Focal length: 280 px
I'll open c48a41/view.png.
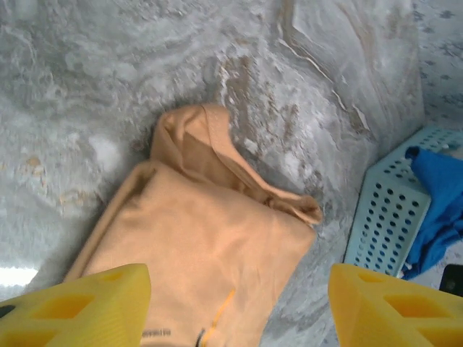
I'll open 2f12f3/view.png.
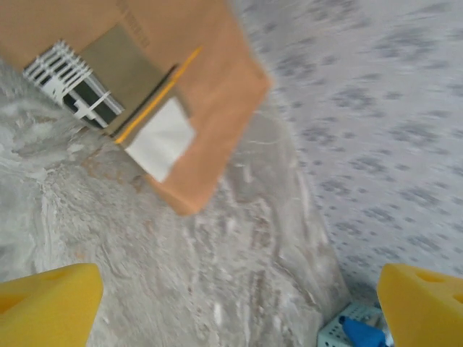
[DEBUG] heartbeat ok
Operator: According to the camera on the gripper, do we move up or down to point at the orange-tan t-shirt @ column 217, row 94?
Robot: up
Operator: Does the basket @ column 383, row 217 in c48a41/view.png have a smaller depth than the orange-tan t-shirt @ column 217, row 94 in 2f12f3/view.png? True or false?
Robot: false
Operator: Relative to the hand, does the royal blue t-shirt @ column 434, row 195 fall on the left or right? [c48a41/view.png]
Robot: right
